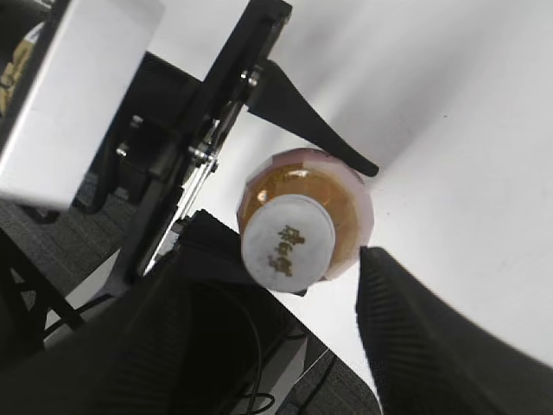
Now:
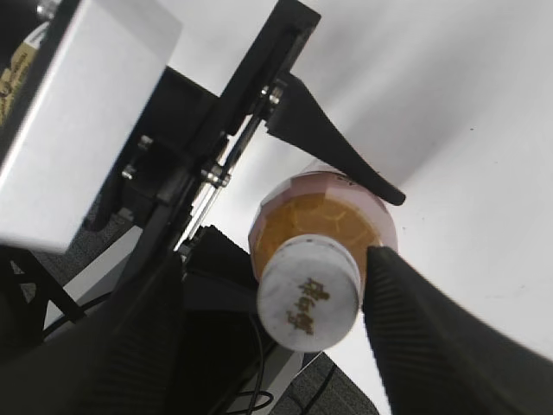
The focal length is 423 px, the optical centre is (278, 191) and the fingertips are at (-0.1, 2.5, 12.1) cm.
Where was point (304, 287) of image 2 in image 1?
[282, 233]
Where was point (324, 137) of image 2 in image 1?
[300, 114]
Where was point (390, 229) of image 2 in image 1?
[364, 197]
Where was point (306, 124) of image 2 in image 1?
[282, 102]
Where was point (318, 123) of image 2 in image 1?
[294, 101]
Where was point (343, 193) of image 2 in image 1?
[320, 163]
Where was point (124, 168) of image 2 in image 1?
[119, 145]
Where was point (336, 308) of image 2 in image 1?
[311, 250]
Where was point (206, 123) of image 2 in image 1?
[192, 105]
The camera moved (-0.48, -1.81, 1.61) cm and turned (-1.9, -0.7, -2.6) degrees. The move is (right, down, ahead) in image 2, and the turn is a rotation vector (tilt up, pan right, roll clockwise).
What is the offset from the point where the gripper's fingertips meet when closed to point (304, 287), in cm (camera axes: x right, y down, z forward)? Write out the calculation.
Same point in image 1: (282, 233)
Lens distortion: small
With the camera's turn undone = (282, 233) rotated by (1.9, 0.7, 2.6) degrees = (286, 219)
Disparity in y = 219 − 287 = -68 px
Pixels from centre = 219 − 191 = 28 px
Depth = (focal length × move down − pixels from centre × move ahead) / disparity = (423 × (-1.81) − 28 × 1.61) / (-68) = (-765.63 − 45.08) / (-68) = -810.71 / (-68) = 11.9 cm
Right of the camera = (x − centre x) × depth / focal length = (304 − 278) × 11.9 / 423 = 0.7 cm
Down from the camera = (y − centre y) × depth / focal length = (287 − 191) × 11.9 / 423 = 2.7 cm
From the fingertips = (right, down, depth) − fingertips = (0.7, 2.7, 11.9) − (-0.1, 2.5, 12.1) = (0.8, 0.2, -0.2) cm
Is that point where the fingertips would close? yes
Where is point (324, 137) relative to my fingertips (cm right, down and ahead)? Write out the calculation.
Same point in image 1: (300, 114)
Lens distortion: small
With the camera's turn undone = (300, 114) rotated by (1.9, 0.7, 2.6) degrees = (309, 101)
Disparity in y = 101 − 137 = -36 px
Pixels from centre = 101 − 191 = -90 px
Depth = (focal length × move down − pixels from centre × move ahead) / disparity = (423 × (-1.81) − (-90) × 1.61) / (-36) = (-765.63 − (-144.9)) / (-36) = -620.73 / (-36) = 17.2 cm
Right of the camera = (x − centre x) × depth / focal length = (324 − 278) × 17.2 / 423 = 1.9 cm
Down from the camera = (y − centre y) × depth / focal length = (137 − 191) × 17.2 / 423 = -2.2 cm
From the fingertips = (right, down, depth) − fingertips = (1.9, -2.2, 17.2) − (-0.1, 2.5, 12.1) = (2.0, -4.7, 5.1) cm
Is that point where the fingertips would close? no
